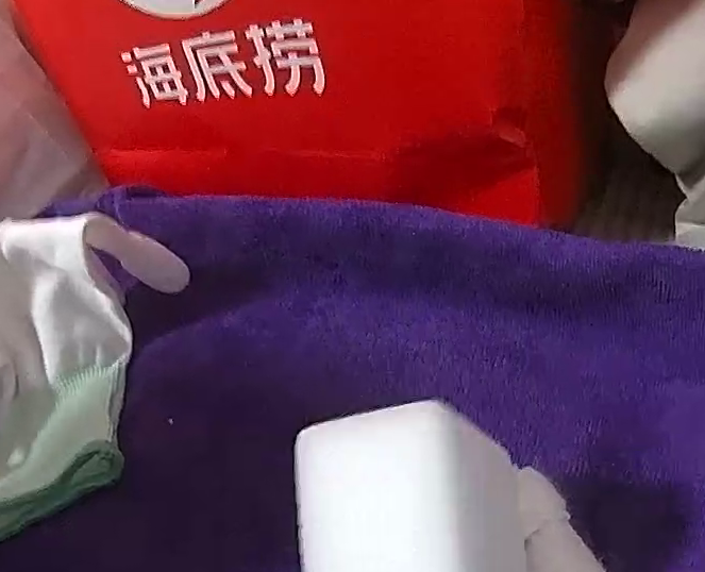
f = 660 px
Taking depth into account, the point at (440, 471) and the point at (110, 515) are 5.6 inches apart.
Comparing the point at (650, 208) and the point at (433, 249), the more distant object is the point at (650, 208).
Of the point at (440, 471) and the point at (110, 515), the shallower in depth is the point at (440, 471).
Looking at the point at (678, 160) and the point at (215, 315), what sits nearer the lens is the point at (678, 160).
The distance between the lens and the point at (439, 443) is 4.2 inches.
